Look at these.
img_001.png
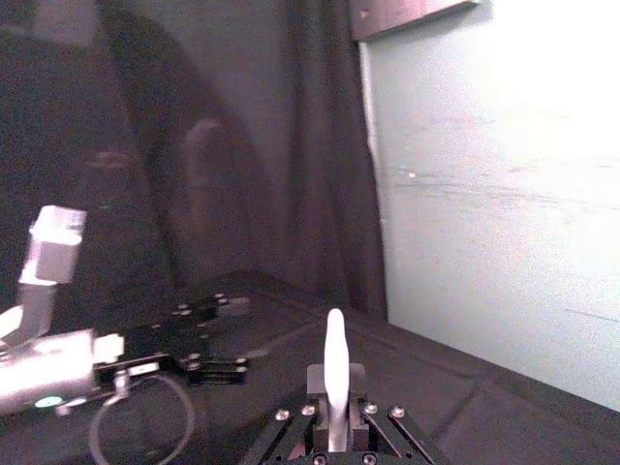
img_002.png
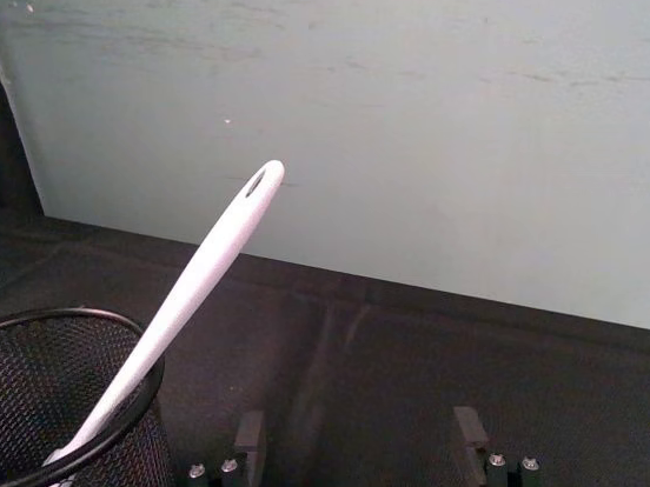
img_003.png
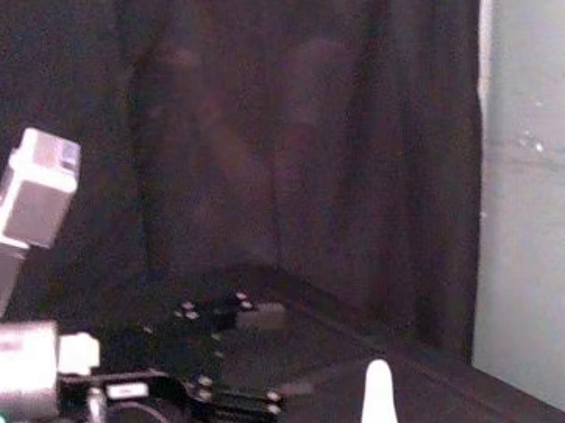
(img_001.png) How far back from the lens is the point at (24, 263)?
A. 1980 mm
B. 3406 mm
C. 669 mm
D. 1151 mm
C
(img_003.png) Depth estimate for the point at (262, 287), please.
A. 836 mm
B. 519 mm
A
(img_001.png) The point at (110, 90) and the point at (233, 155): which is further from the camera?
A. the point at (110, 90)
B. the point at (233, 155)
B
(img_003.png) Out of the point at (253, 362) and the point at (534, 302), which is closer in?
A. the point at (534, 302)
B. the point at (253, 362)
B
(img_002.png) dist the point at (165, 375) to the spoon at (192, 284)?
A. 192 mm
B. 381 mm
A
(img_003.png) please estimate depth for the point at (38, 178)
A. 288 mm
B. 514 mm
A
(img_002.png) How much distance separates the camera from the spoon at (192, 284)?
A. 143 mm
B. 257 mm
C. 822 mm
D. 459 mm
A
